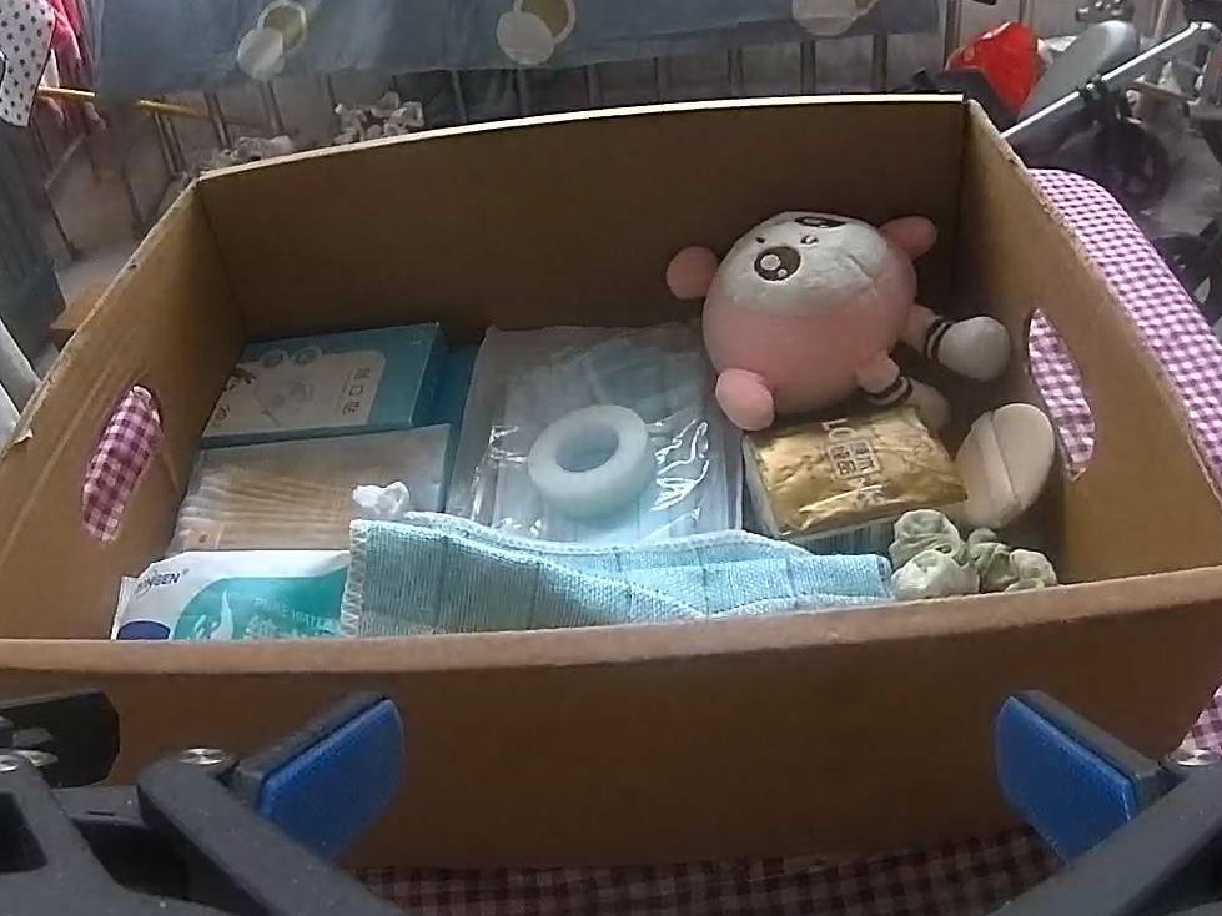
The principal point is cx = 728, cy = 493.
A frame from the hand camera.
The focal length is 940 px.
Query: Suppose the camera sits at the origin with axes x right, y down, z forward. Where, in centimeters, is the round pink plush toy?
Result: (3.9, -6.6, 36.9)
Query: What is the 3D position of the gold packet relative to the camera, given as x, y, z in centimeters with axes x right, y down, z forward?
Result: (5.3, -0.1, 34.8)
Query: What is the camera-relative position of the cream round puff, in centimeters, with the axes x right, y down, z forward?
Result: (11.5, -0.6, 34.9)
